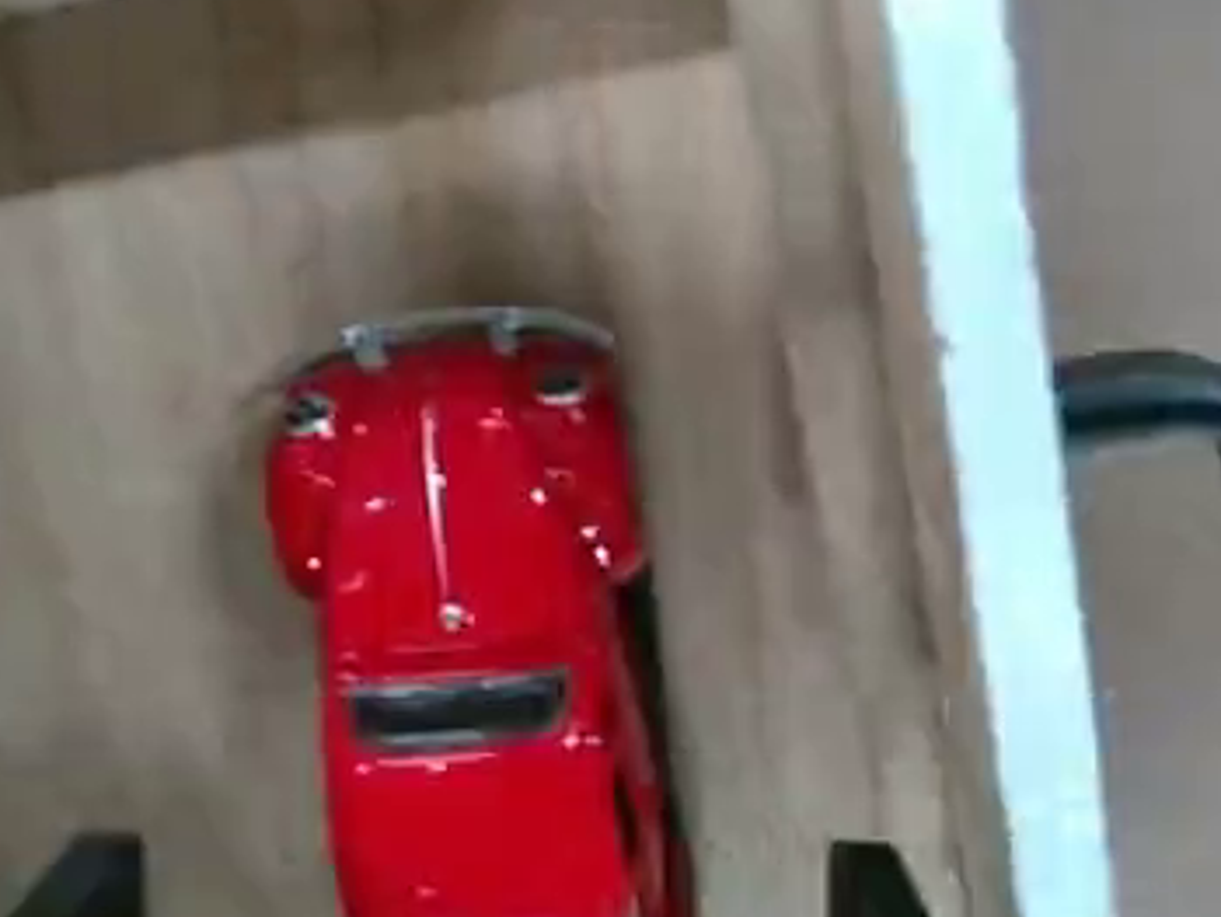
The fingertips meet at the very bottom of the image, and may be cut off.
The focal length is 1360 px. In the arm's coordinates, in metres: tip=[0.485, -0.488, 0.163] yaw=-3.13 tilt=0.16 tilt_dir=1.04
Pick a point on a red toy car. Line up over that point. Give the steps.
Red toy car: at (472, 716)
Spot straight below the gripper: (492, 876)
Gap right in the image ≈ -0.002 m
Gap up in the image ≈ 0.019 m
Image right, in the arm's axes = (cos(yaw), sin(yaw)) = (cos(-3.13), sin(-3.13)) = (-1.000, -0.012)
Image up, in the arm's axes = (-sin(yaw), cos(yaw)) = (0.012, -1.000)
Move = gap right × image right + gap up × image up = -0.002 × (-1.000, -0.012) + 0.019 × (0.012, -1.000) = (0.002, -0.019) m
New position = tip + move = (0.485, -0.488) + (0.002, -0.019) = (0.487, -0.507) m
Length of the move = √(0.002² + (-0.019)²) = 0.019 m
Lined up already (within 0.02 m)? 0.019 < 0.02, so yes
